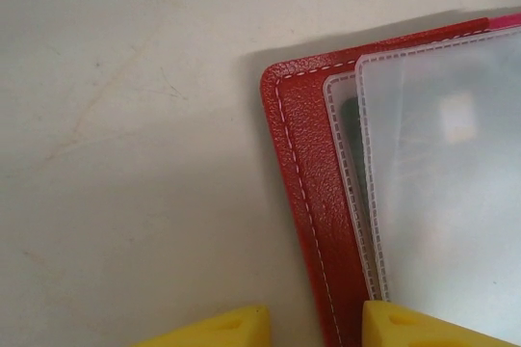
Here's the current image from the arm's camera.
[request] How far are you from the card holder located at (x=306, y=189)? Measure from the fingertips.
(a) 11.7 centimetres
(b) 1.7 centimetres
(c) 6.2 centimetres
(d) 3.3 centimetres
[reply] d
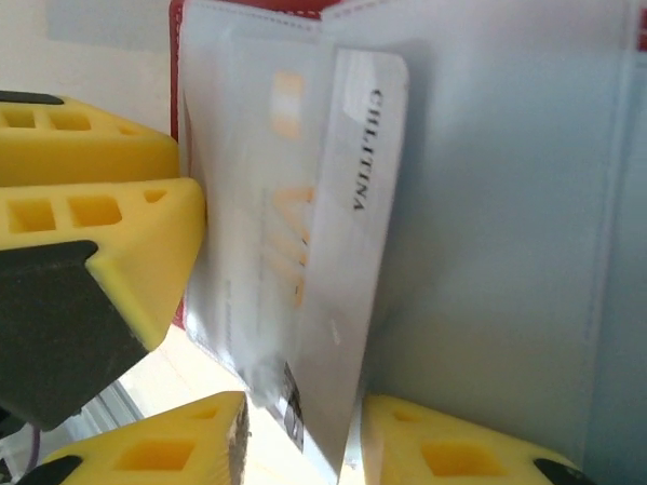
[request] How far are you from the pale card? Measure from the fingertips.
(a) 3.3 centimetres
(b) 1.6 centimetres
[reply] a
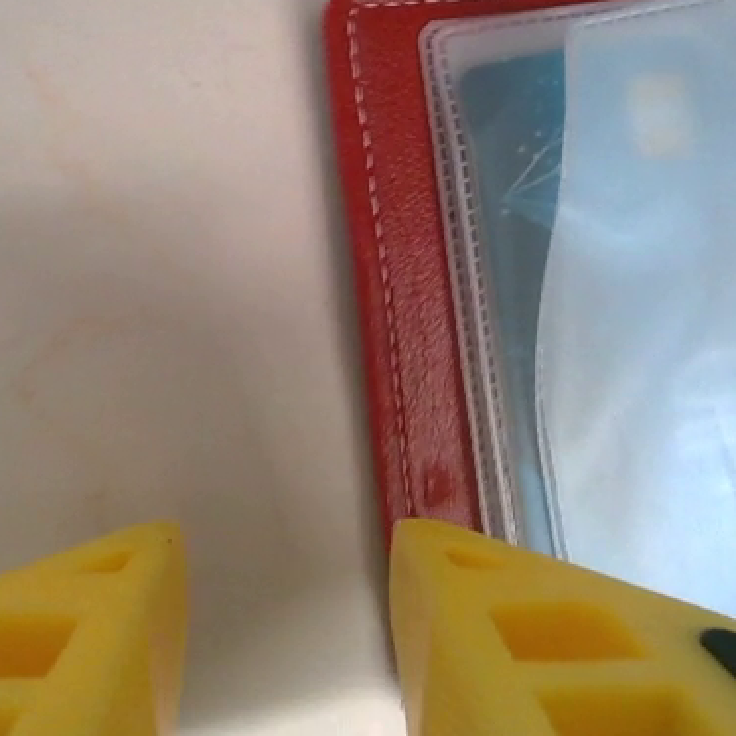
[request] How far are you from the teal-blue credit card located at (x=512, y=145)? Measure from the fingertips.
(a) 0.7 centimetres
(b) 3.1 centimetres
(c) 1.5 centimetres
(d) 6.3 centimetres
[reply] d
